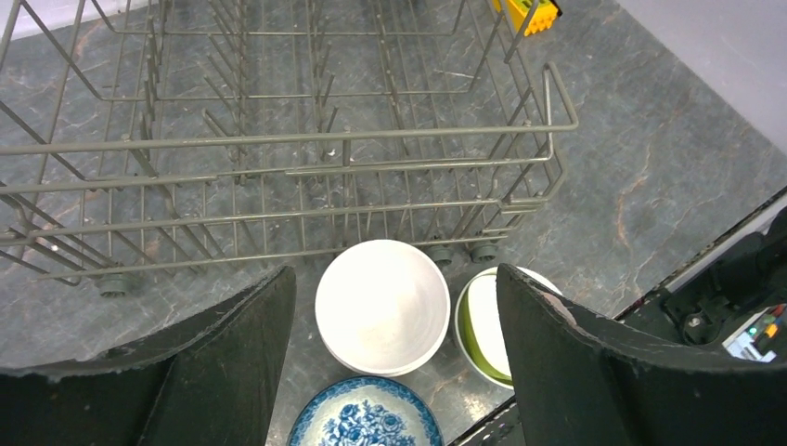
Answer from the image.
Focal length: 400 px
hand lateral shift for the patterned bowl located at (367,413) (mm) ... left 25
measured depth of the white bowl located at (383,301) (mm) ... 372
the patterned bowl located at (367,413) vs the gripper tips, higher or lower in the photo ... lower
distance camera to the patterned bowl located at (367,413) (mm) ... 340
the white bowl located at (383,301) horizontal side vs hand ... left
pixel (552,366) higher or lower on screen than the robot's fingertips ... lower
